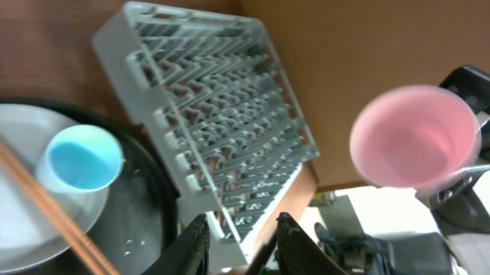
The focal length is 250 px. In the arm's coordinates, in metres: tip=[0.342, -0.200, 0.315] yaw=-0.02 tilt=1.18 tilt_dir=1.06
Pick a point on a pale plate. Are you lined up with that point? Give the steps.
Pale plate: at (33, 243)
Going straight down, the gripper lands at: (33, 253)
Offset right in the picture ≈ -0.003 m
Offset up in the picture ≈ 0.010 m
Picture right, in the arm's axes = (cos(yaw), sin(yaw)) = (cos(-0.02), sin(-0.02)) = (1.000, -0.020)
Picture up, in the arm's axes = (-sin(yaw), cos(yaw)) = (0.020, 1.000)
Move = offset right × picture right + offset up × picture up = -0.003 × (1.000, -0.020) + 0.010 × (0.020, 1.000) = (-0.003, 0.010) m
Goal = tip + move = (0.342, -0.200) + (-0.003, 0.010) = (0.339, -0.190) m
Length of the move = √((-0.003)² + 0.010²) = 0.010 m
Lined up (within 0.02 m)? 0.010 < 0.02, so yes
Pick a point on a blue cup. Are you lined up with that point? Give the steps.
Blue cup: at (79, 166)
Going straight down, the gripper lands at: (33, 253)
Offset right in the picture ≈ 0.008 m
Offset up in the picture ≈ 0.100 m
Picture right, in the arm's axes = (cos(yaw), sin(yaw)) = (cos(-0.02), sin(-0.02)) = (1.000, -0.020)
Picture up, in the arm's axes = (-sin(yaw), cos(yaw)) = (0.020, 1.000)
Move = offset right × picture right + offset up × picture up = 0.008 × (1.000, -0.020) + 0.100 × (0.020, 1.000) = (0.010, 0.100) m
Goal = tip + move = (0.342, -0.200) + (0.010, 0.100) = (0.352, -0.100) m
Length of the move = √(0.010² + 0.100²) = 0.100 m
Lined up (within 0.02 m)? 0.100 ≥ 0.02, so no
